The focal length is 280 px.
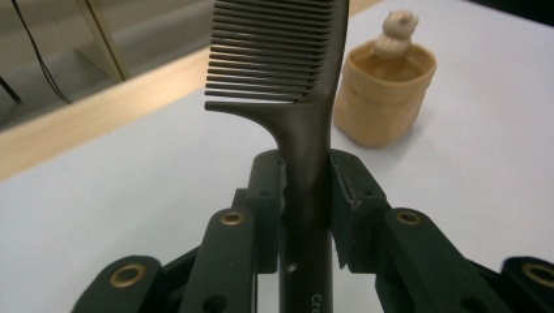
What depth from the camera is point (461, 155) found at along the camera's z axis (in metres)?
0.272

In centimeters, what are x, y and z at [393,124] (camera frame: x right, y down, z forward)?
(10.2, -2.8, 24.8)

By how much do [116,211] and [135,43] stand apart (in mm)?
1655

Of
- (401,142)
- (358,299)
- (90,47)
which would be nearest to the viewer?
(358,299)

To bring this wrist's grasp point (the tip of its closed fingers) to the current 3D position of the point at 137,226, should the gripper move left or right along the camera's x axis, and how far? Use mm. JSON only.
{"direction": "left", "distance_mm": 117}

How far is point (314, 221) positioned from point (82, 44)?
1.429 m

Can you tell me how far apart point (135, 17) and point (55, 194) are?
1289 mm

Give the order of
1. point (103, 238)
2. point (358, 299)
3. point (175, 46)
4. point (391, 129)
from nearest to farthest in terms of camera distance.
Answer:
point (358, 299), point (103, 238), point (391, 129), point (175, 46)

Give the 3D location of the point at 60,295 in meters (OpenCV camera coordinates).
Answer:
(-0.143, 0.092, 0.186)

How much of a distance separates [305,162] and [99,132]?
30.3 cm

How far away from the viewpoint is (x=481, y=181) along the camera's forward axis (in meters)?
0.254

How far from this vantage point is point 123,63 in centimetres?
132.6

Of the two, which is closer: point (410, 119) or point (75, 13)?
point (410, 119)

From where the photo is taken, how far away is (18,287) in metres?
0.188

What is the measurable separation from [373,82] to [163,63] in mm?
1497

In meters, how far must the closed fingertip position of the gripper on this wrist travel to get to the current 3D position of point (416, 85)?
0.158

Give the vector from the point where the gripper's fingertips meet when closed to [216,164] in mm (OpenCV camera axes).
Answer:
(-65, 0, 143)

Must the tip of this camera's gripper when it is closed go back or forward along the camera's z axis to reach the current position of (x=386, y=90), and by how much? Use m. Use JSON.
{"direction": "forward", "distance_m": 0.104}

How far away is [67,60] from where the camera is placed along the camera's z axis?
4.791 feet

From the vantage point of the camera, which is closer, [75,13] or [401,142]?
[401,142]

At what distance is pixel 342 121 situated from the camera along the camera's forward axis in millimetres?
271

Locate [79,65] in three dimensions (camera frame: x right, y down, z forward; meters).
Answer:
(-1.016, -0.466, 1.439)

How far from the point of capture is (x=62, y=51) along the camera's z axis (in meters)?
1.115

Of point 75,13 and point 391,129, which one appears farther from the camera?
point 75,13

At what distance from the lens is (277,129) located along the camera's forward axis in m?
0.082

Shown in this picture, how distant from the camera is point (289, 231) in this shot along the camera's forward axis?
0.084 metres

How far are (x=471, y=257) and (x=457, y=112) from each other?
6.70 inches
